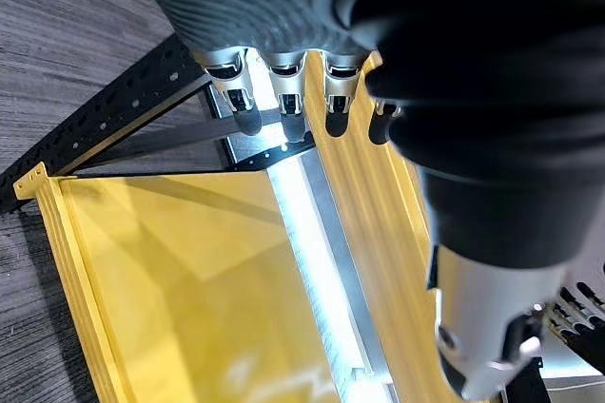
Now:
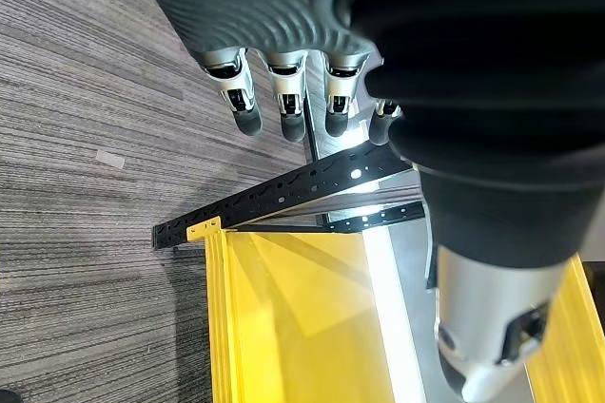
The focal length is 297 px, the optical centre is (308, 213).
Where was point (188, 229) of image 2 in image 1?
[15, 185]
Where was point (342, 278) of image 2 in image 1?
[243, 217]
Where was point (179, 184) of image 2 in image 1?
[12, 133]
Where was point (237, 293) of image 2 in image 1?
[89, 249]
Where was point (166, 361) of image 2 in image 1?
[42, 338]
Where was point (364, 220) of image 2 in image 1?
[266, 157]
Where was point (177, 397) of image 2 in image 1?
[66, 371]
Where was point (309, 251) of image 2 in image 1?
[195, 193]
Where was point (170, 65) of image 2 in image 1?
out of view
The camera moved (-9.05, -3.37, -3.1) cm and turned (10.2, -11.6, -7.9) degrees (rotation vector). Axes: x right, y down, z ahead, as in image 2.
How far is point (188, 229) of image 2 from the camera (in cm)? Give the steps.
Same point in image 1: (15, 185)
Lens distortion: small
Corrected for the turn = (15, 185) rotated by (-10.2, 11.6, 7.9) degrees = (119, 208)
Disparity in x = 119 - 188 = -69 px
Pixels from centre = 119 - 308 = -189 px
Depth = (focal length * move right - pixels from centre * move ahead) / disparity = (297 * (-9.05) - (-189) * (-3.1)) / (-69) = (-2687.85 - 585.9) / (-69) = -3273.75 / (-69) = 47.4 cm
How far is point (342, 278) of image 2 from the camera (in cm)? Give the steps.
Same point in image 1: (243, 217)
Lens distortion: small
Corrected for the turn = (243, 217) rotated by (-10.2, 11.6, 7.9) degrees = (300, 265)
Disparity in x = 300 - 342 = -42 px
Pixels from centre = 300 - 308 = -8 px
Depth = (focal length * move right - pixels from centre * move ahead) / disparity = (297 * (-9.05) - (-8) * (-3.1)) / (-42) = (-2687.85 - 24.8) / (-42) = -2712.65 / (-42) = 64.6 cm
